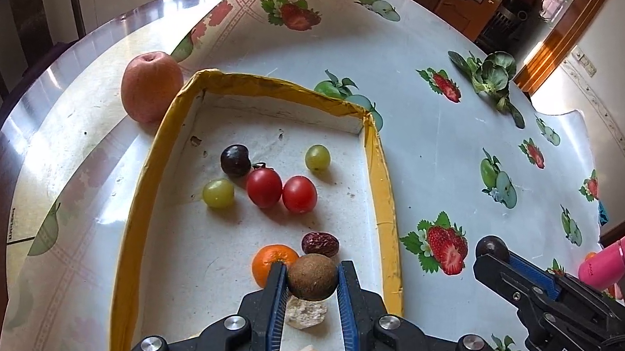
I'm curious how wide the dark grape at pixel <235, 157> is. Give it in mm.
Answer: 24 mm
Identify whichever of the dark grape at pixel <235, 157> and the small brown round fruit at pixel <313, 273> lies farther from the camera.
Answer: The dark grape
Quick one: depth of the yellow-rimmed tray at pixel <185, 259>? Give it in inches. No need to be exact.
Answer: 7 in
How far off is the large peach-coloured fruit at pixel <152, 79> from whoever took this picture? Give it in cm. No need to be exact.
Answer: 21 cm
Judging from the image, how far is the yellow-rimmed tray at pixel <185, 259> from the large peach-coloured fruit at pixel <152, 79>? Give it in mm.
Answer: 161 mm
